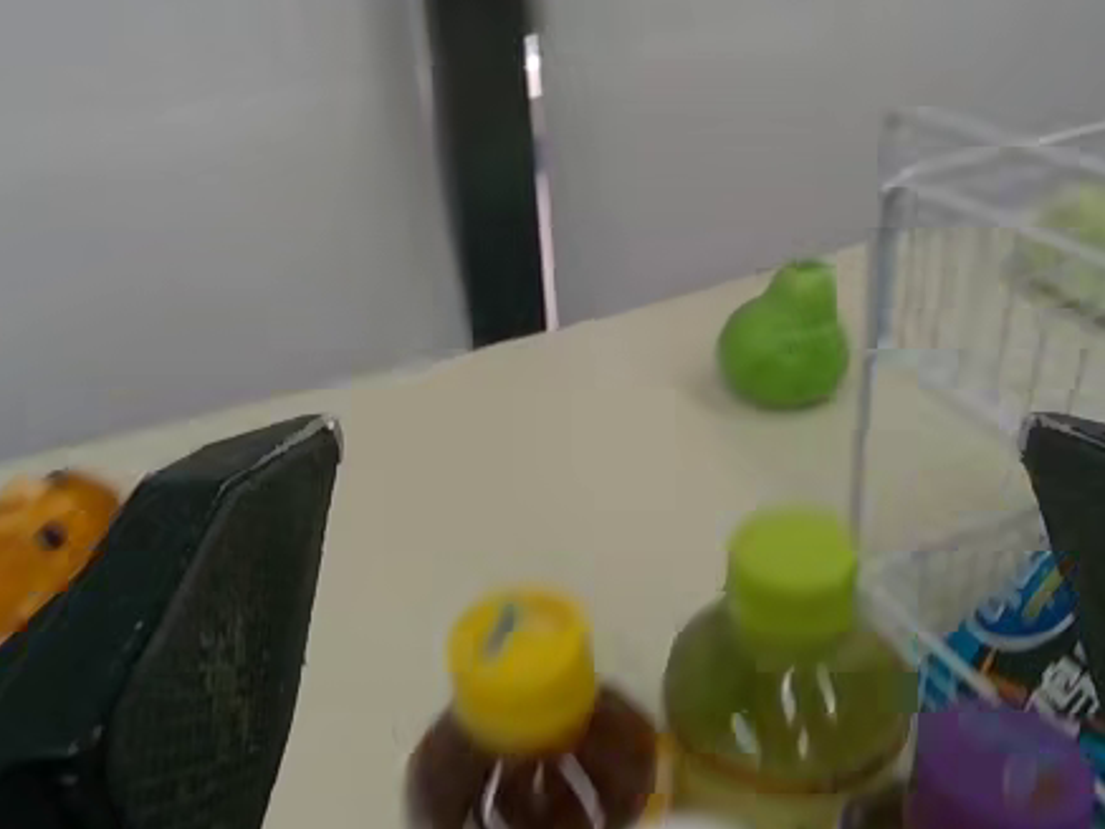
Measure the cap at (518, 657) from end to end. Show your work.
Actual size ~ 3.4 cm
Edges: (508, 593), (534, 747)
Size in the image = sqrt((534 - 508)**2 + (747 - 593)**2) = 156 px
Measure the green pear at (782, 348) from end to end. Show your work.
Actual size ~ 7.2 cm
Edges: (769, 283), (794, 407)
Size in the image = sqrt((794 - 769)**2 + (407 - 283)**2) = 126 px
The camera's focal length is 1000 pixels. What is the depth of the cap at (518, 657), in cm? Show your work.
Distance from the camera = focal length * actual size / size in the image = 1000 * 3.4 / 156 = 21.8 cm
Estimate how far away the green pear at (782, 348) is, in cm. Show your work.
Distance from the camera = focal length * actual size / size in the image = 1000 * 7.2 / 126 = 57.1 cm
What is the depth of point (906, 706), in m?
0.235
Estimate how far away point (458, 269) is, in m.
0.793
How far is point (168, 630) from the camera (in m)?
0.063
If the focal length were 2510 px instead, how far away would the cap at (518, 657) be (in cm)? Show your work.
Distance from the camera = focal length * actual size / size in the image = 2510 * 3.4 / 156 = 54.7 cm
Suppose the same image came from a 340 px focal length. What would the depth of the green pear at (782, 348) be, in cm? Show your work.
Distance from the camera = focal length * actual size / size in the image = 340 * 7.2 / 126 = 19.4 cm
